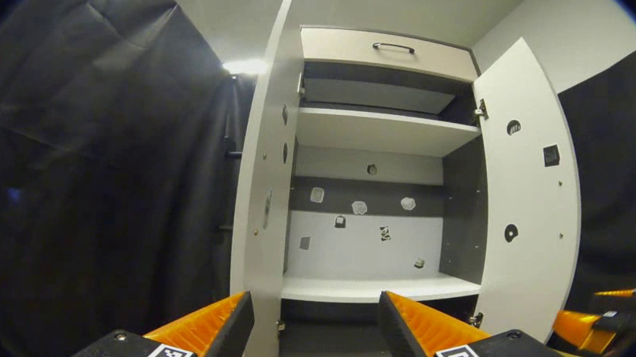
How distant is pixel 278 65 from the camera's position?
321 mm

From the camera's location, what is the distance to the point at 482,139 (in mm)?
562

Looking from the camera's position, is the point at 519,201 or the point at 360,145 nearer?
the point at 519,201

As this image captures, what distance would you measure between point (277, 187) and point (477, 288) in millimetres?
523

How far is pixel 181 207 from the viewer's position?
872mm

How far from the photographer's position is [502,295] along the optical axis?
36.6cm

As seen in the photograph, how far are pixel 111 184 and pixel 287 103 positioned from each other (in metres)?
0.524

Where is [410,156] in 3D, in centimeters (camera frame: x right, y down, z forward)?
(32.9, -9.0, 85.1)

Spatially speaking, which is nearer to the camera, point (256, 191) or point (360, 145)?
point (256, 191)

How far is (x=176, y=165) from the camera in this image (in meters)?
0.826

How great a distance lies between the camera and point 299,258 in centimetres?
78.3

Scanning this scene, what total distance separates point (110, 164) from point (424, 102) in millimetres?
973

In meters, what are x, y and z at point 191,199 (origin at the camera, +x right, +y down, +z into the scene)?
(-0.511, 0.095, 0.924)

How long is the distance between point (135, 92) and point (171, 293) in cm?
79.4

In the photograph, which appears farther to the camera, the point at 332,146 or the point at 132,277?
the point at 332,146

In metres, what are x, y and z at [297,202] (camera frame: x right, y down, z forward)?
(-0.066, 0.089, 0.825)

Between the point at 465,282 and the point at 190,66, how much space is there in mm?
1265

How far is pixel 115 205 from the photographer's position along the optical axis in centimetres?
51.7

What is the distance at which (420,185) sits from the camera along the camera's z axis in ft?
2.705

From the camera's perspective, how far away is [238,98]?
47.85 inches

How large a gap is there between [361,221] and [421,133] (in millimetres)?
371

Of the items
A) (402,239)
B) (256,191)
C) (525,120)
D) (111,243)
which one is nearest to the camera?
(256,191)

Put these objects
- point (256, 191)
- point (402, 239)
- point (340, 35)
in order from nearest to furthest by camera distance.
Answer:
point (256, 191)
point (340, 35)
point (402, 239)
